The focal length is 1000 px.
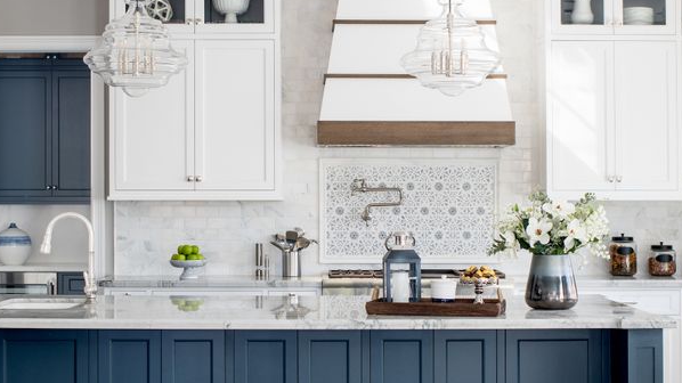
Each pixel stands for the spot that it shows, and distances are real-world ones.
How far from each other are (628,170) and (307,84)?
6.66 ft

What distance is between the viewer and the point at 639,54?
20.3 ft

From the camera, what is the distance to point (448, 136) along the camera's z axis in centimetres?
596

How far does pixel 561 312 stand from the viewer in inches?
164

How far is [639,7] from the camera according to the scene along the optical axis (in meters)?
6.22

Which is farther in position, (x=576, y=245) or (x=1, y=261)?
(x=1, y=261)

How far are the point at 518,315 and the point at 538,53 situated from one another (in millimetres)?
2615

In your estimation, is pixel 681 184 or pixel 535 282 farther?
pixel 681 184

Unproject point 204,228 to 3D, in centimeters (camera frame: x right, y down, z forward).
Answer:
(-86, 23, 632)

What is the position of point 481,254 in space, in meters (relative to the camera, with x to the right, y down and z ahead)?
(0.88, 0.40, 6.35)

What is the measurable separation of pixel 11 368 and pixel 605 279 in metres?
3.57

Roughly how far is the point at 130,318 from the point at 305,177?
2568mm

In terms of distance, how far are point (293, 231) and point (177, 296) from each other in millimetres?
1123

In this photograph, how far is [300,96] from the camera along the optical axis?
248 inches

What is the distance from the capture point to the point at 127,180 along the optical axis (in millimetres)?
5993

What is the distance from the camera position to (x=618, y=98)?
6175mm

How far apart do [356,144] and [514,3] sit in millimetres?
1420

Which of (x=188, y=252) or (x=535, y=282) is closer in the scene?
(x=535, y=282)

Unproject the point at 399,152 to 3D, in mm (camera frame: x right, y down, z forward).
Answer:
(368, -249, 6370)

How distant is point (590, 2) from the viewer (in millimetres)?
6196

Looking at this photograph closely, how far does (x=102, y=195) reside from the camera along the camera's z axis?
6264 mm
